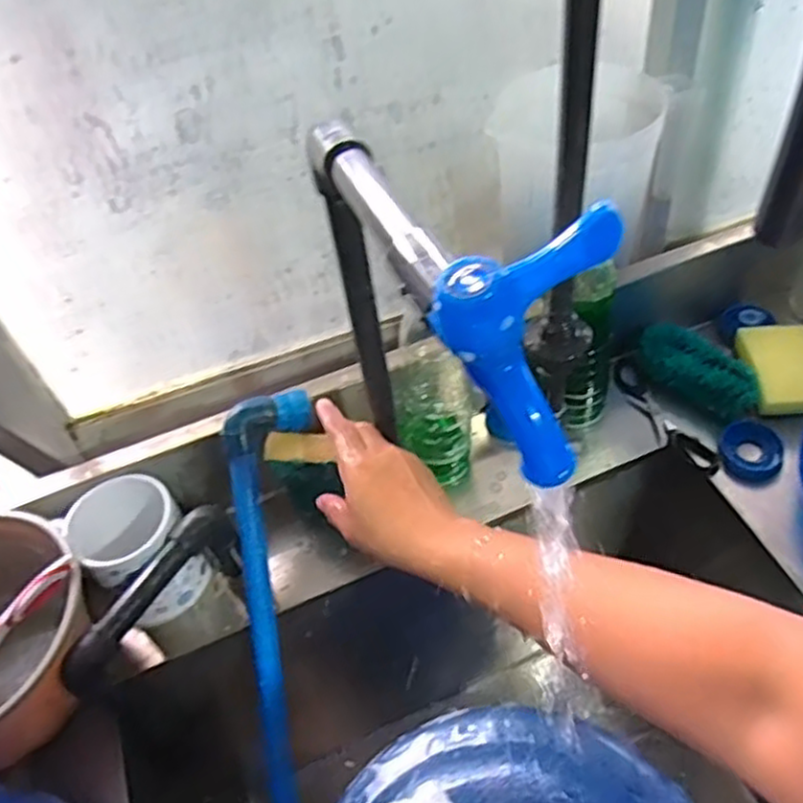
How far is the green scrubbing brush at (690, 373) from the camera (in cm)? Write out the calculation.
Opposite edges: (638, 338), (758, 412)
Real size parallel to the image plane ~ 13.7 cm
Size in pixels = sqrt((758 - 638)**2 + (412 - 338)**2) = 141 px
Focal length ~ 730 px
Distance from the camera = focal length * real size / size in pixels = 730 * 13.7 / 141 = 70.9 cm
